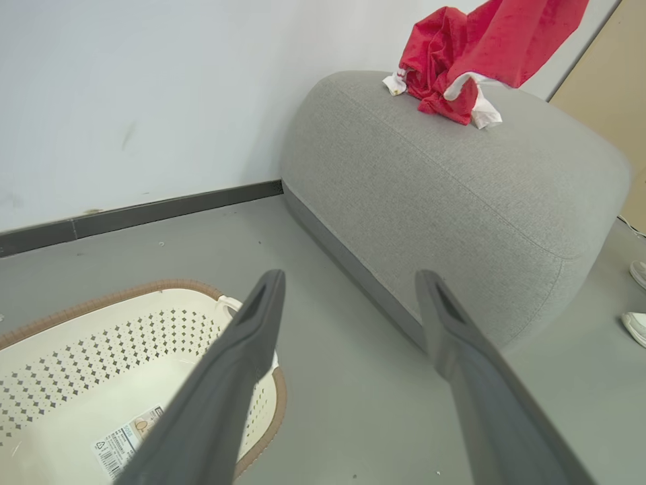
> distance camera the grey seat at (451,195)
Roughly 439 millimeters.
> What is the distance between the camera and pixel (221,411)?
Roughly 64 millimeters.
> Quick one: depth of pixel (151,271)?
Roughly 588 millimeters.
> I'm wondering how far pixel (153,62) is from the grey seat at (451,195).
Roughly 447 millimeters.
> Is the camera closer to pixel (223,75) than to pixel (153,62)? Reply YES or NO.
NO.
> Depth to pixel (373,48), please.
Roughly 674 millimeters.
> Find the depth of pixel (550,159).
Roughly 524 millimeters.
